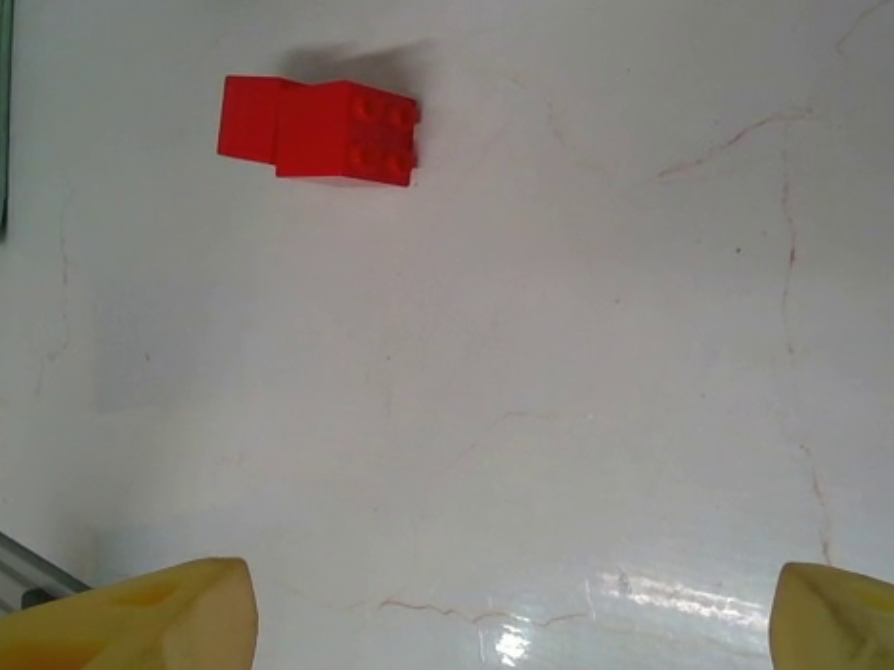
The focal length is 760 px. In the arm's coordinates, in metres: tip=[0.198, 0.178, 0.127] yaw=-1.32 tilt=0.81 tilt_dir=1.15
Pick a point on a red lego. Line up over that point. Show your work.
Red lego: at (326, 129)
Where the gripper would land: (814, 465)
Gap right in the picture ≈ -0.150 m
Gap up in the picture ≈ 0.101 m
Picture right, in the arm's axes = (cos(yaw), sin(yaw)) = (cos(-1.32), sin(-1.32)) = (0.248, -0.969)
Picture up, in the arm's axes = (-sin(yaw), cos(yaw)) = (0.969, 0.248)
Move = gap right × picture right + gap up × picture up = -0.150 × (0.248, -0.969) + 0.101 × (0.969, 0.248) = (0.061, 0.170) m
Goal = tip + move = (0.198, 0.178) + (0.061, 0.170) = (0.259, 0.348) m
Length of the move = √(0.061² + 0.170²) = 0.181 m
Lined up already (within 0.02 m)? 0.181 ≥ 0.02, so no
